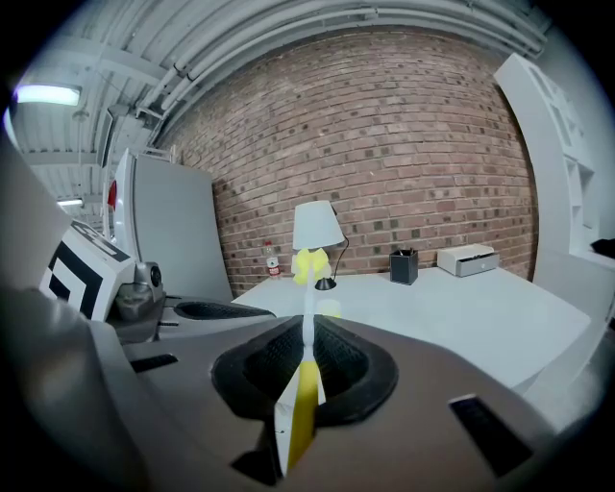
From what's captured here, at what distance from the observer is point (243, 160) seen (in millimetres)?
806

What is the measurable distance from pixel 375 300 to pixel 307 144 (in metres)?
0.785

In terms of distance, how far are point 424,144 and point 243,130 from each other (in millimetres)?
1067

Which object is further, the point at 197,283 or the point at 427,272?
the point at 197,283

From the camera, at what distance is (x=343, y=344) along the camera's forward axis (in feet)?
0.221

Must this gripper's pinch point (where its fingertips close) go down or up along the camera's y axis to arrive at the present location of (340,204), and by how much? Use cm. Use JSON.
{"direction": "up", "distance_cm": 24.8}

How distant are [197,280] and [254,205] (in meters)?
0.548

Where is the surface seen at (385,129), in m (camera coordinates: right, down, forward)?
(0.374, -0.566, 0.557)

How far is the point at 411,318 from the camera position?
0.313 metres

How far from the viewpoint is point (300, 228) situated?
21.23 inches

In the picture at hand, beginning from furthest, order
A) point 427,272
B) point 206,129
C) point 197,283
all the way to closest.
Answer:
1. point 206,129
2. point 197,283
3. point 427,272

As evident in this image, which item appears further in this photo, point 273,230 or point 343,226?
point 273,230

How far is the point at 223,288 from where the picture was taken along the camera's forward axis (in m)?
0.857

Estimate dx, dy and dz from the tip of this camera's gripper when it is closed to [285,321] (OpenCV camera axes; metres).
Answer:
(-0.010, 0.002, -0.011)

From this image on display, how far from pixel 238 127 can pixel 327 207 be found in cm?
89.4

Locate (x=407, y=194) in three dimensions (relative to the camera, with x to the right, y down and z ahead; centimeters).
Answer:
(45.9, -23.2, 58.7)

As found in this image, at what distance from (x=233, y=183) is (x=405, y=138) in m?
1.024

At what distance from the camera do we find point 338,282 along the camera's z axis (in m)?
0.651

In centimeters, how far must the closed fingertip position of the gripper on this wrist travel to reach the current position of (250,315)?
5.0

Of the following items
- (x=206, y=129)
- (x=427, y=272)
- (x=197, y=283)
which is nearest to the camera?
(x=427, y=272)

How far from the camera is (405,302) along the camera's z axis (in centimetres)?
38.8

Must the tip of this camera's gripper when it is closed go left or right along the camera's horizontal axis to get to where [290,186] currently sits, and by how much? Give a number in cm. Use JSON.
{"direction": "left", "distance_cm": 9.6}

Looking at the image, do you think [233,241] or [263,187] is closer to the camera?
[263,187]

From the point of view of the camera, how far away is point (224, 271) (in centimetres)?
88.7

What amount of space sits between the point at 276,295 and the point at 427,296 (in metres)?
0.577

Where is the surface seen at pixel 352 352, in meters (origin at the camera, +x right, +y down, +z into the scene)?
(0.021, 0.053, 0.060)

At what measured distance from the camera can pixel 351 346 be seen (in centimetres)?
6.2
